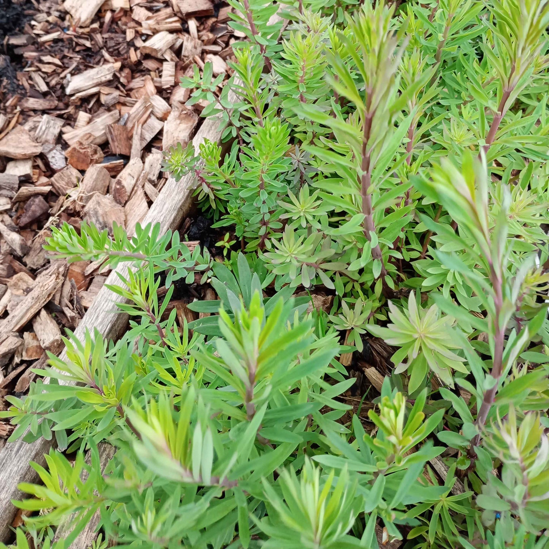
[request] Can you estimate how long the wood chip at (47, 332) is in centimeters?
[reply] 3.7 centimetres
[request] how wide would u say the wood chip at (47, 332) is
Answer in centimeters.
[reply] 2.0 centimetres
[request] Quick question, how long is the splintered wood piece at (94, 128) in centimeters?
[reply] 8.6 centimetres
[request] How wide do my fingers need to spread to hold the splintered wood piece at (94, 128) in centimeters?
[reply] 2.4 centimetres
